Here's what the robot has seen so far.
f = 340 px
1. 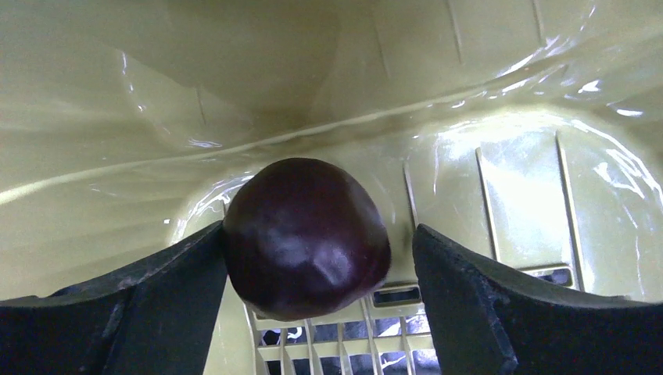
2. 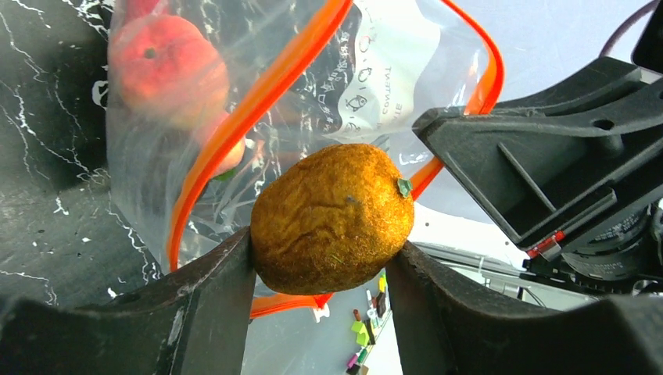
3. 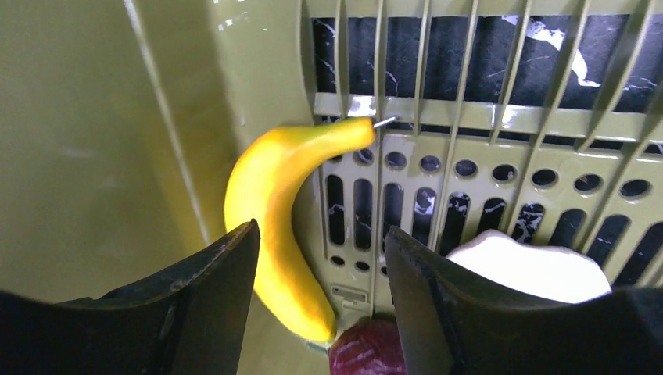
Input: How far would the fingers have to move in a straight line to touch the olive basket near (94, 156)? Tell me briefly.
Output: 0.090 metres in a straight line.
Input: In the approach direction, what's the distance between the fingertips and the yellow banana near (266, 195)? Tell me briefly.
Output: About 0.018 metres.
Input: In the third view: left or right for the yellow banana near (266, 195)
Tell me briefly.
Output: Should be left.
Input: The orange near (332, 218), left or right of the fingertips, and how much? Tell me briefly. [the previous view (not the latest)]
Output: Probably 0.004 metres to the right.
